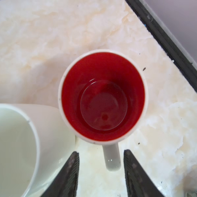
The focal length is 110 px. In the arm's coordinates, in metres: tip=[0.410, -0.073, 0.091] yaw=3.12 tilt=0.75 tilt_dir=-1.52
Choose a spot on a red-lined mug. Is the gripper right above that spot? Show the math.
Red-lined mug: pixel (102, 97)
Where the gripper would land: (102, 144)
Offset right in the picture ≈ 0.001 m
Offset up in the picture ≈ 0.064 m
Picture right, in the arm's axes = (cos(yaw), sin(yaw)) = (cos(3.12), sin(3.12)) = (-1.000, 0.022)
Picture up, in the arm's axes = (-sin(yaw), cos(yaw)) = (-0.022, -1.000)
Move = offset right * picture right + offset up * picture up = 0.001 * (-1.000, 0.022) + 0.064 * (-0.022, -1.000) = (-0.002, -0.064) m
Goal = tip + move = (0.410, -0.073) + (-0.002, -0.064) = (0.408, -0.137) m
Distance to move = sqrt((-0.002)^2 + (-0.064)^2) = 0.064 m
Lined up (within 0.02 m)? 0.064 >= 0.02, so no
